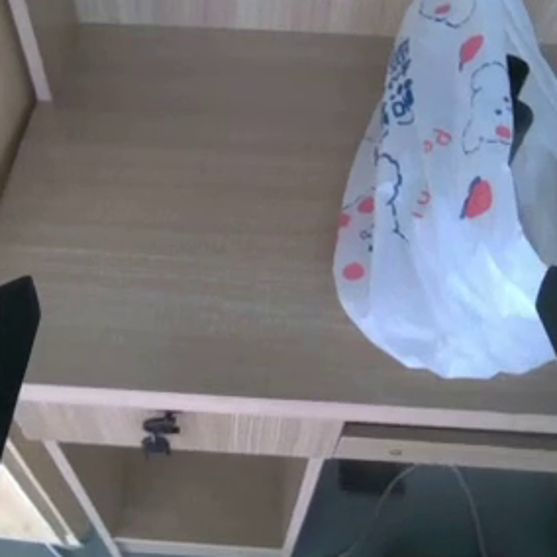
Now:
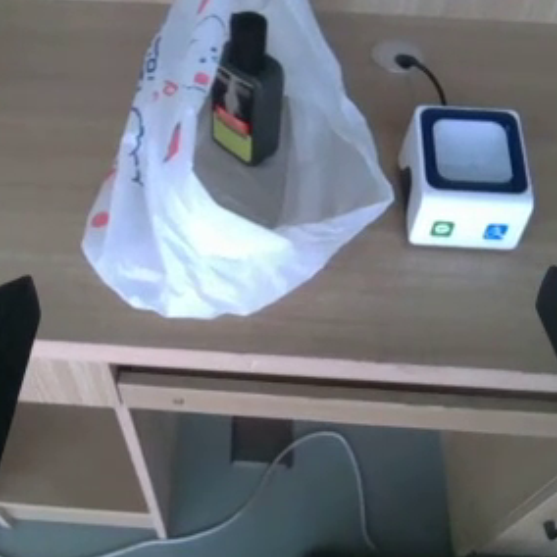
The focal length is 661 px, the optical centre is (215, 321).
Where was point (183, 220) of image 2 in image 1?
[493, 282]
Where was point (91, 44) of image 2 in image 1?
[270, 76]
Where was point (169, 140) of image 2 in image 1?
[464, 195]
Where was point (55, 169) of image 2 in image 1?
[268, 212]
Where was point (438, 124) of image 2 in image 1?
out of view
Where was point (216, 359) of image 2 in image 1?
[486, 421]
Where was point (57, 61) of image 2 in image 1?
[241, 95]
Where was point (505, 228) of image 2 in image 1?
out of view
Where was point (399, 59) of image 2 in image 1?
out of view
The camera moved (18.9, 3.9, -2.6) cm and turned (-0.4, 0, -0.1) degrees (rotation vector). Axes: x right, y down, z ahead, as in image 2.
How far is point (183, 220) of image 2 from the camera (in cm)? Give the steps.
In image 1: (493, 282)
Lens distortion: small
With the camera's turn undone = (493, 282) rotated by (0.4, 0, 0.1) degrees = (493, 278)
Parallax in x = 493 - 183 = 310 px
Pixels from centre = 493 - 215 = 278 px
Depth = (focal length * move right - pixels from centre * move ahead) / parallax = (661 * 18.9 - 278 * (-2.6)) / 310 = (12492.9 - (-722.8)) / 310 = 13215.7 / 310 = 42.6 cm
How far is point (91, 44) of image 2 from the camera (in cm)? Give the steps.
In image 1: (270, 76)
Lens distortion: small
With the camera's turn undone = (270, 76) rotated by (0.4, 0, 0.1) degrees = (271, 71)
Parallax in x = 271 - 91 = 180 px
Pixels from centre = 271 - 215 = 56 px
Depth = (focal length * move right - pixels from centre * move ahead) / parallax = (661 * 18.9 - 56 * (-2.6)) / 180 = (12492.9 - (-145.6)) / 180 = 12638.5 / 180 = 70.2 cm
